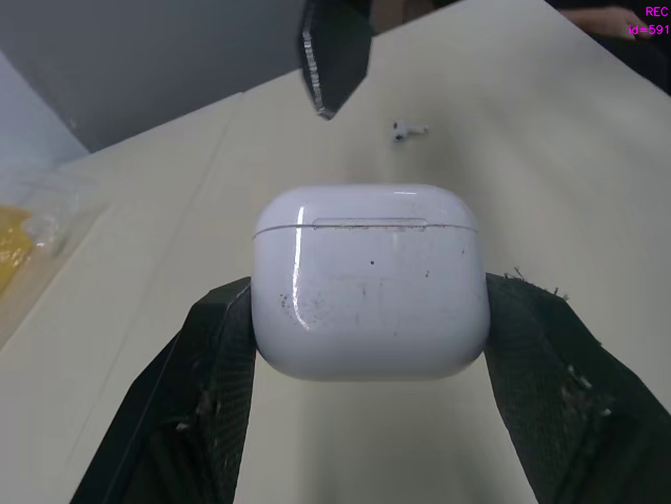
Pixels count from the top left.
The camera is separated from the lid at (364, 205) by 0.09 m.
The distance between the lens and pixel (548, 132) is 0.28 m.
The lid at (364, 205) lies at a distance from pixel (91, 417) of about 0.26 m.
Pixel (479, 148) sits 0.30 m from the camera.
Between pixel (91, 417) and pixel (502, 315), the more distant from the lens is pixel (91, 417).
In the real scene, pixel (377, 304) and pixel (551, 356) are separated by 0.03 m, point to point.
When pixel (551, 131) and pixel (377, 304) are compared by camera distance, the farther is pixel (551, 131).
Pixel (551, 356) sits 0.07 m from the camera.
